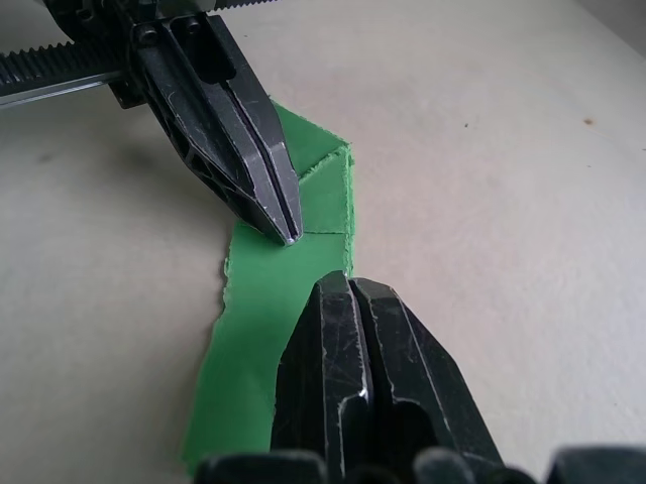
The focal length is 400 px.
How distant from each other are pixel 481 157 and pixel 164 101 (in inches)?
4.70

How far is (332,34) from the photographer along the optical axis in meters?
0.193

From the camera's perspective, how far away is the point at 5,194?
0.130 m

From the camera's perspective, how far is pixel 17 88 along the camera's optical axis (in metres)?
0.101

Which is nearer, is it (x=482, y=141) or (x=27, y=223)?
(x=27, y=223)

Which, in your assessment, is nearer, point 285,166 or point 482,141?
point 285,166

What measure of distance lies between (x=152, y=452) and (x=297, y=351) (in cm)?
5.7

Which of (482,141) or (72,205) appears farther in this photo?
(482,141)

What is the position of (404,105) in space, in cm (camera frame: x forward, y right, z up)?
(17.1, 3.5, 5.8)

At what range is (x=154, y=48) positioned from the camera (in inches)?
4.31

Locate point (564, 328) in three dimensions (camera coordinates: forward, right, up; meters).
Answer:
(0.123, 0.076, -0.028)

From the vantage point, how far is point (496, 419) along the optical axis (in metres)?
0.107

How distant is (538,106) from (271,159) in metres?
0.136

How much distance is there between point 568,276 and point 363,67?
0.404ft

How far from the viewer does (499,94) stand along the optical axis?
0.594 ft

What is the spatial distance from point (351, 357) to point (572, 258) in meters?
0.112

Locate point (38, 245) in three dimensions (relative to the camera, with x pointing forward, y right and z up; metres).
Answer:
(0.120, -0.087, -0.002)

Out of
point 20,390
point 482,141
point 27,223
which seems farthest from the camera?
point 482,141

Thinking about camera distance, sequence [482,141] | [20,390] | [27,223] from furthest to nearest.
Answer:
1. [482,141]
2. [27,223]
3. [20,390]

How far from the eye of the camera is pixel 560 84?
0.190m

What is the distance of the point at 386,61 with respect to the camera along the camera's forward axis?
18.7 cm

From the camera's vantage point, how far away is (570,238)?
0.142m

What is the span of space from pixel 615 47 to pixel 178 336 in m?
0.258
